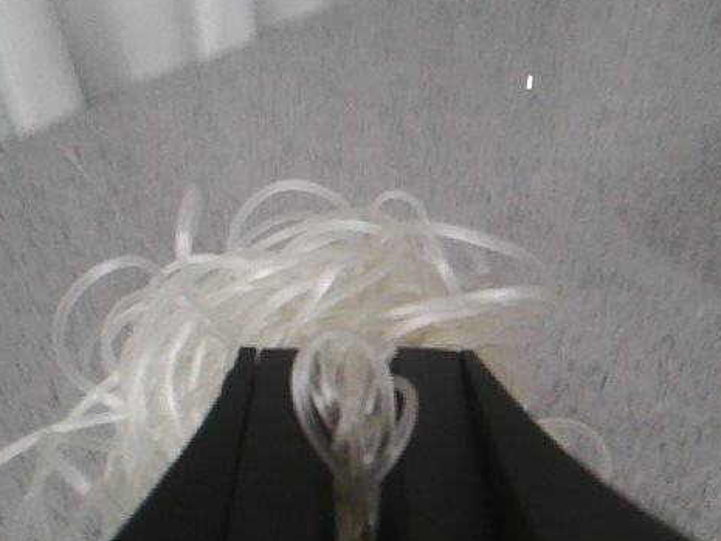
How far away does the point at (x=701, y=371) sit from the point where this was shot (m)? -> Around 0.355 metres
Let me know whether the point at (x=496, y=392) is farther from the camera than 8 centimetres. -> Yes
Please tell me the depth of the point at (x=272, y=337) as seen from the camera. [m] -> Around 0.145 metres
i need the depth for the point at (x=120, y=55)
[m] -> Around 0.492 metres
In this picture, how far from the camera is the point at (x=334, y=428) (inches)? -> Around 3.8 inches
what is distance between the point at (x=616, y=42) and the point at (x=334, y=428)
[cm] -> Around 51.4 centimetres
